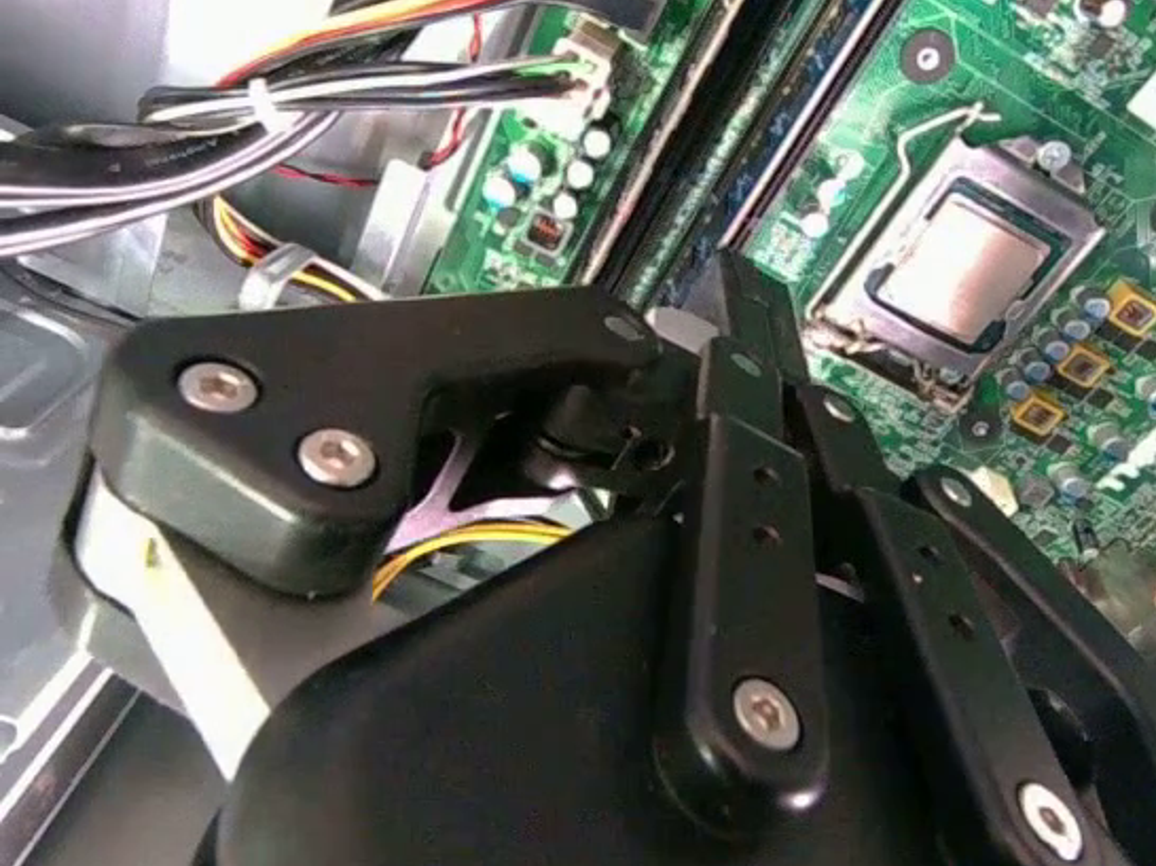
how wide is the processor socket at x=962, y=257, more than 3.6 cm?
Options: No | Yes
Yes
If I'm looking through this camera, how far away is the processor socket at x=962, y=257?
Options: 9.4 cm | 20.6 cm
20.6 cm
